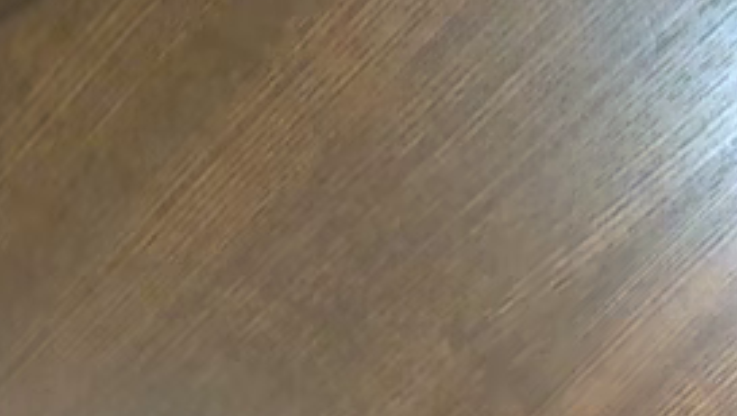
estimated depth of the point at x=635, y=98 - 0.284 m
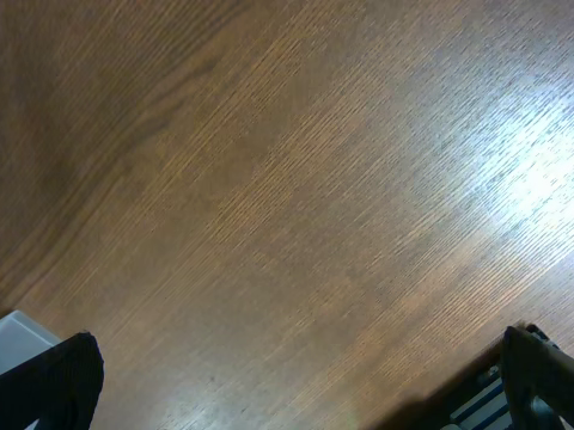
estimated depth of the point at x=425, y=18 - 0.247 m
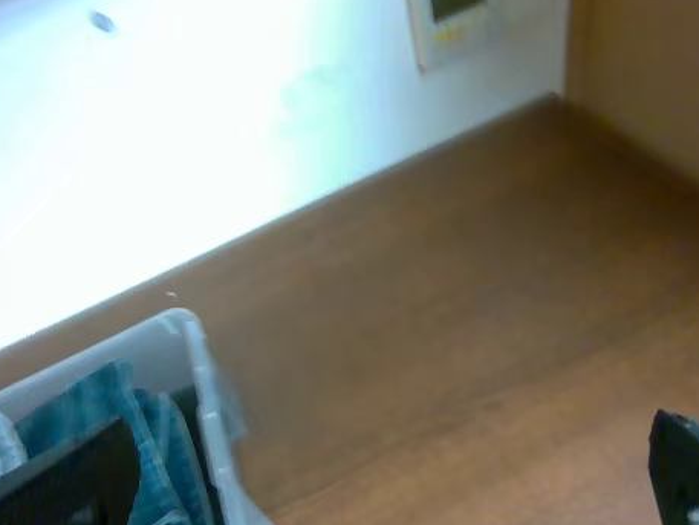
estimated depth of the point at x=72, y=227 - 0.662 m
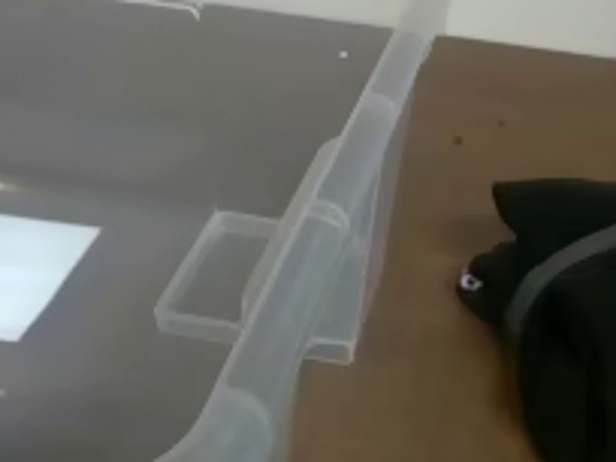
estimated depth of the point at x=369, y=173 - 0.246 m
